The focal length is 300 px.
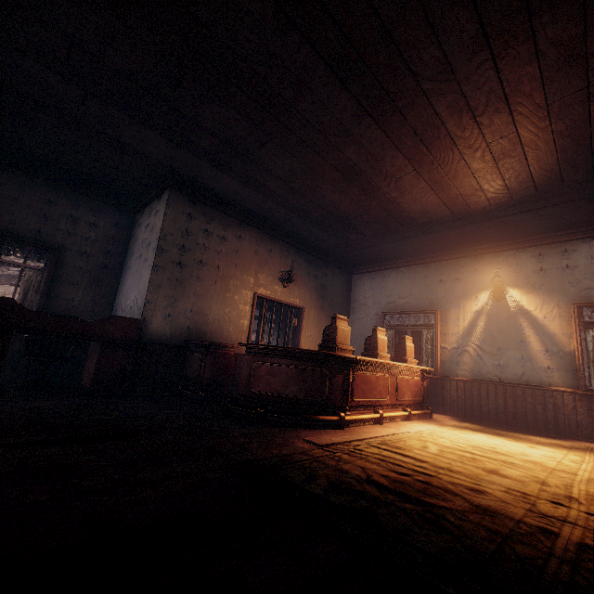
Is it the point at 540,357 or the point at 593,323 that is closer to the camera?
the point at 540,357

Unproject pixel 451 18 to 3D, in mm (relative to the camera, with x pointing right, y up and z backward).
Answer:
(1389, 2507, -2670)

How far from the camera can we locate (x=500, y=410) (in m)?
6.09

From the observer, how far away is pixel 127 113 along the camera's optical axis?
419 cm

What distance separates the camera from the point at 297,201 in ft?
19.7

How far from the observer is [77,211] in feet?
20.3

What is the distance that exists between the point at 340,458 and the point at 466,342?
5.60 metres

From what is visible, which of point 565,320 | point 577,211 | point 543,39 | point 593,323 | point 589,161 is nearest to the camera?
point 543,39

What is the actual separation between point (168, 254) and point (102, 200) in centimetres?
246

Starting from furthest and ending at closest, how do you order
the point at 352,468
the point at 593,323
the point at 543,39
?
1. the point at 593,323
2. the point at 543,39
3. the point at 352,468

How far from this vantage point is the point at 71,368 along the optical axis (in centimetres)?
589

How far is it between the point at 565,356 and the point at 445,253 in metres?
3.25

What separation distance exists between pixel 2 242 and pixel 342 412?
656cm

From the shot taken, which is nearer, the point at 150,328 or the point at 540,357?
the point at 150,328

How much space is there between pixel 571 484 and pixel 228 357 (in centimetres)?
449

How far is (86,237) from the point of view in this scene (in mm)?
6273

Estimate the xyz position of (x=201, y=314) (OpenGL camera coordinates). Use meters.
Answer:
(-1.88, -0.34, -5.86)

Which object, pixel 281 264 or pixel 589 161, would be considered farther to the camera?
pixel 281 264

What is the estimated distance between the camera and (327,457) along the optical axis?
255 cm

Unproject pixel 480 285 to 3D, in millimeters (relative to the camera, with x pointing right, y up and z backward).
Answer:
(4272, 270, -6922)

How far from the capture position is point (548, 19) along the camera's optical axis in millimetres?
2600

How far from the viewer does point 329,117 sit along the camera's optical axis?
388cm

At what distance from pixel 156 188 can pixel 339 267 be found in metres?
5.30
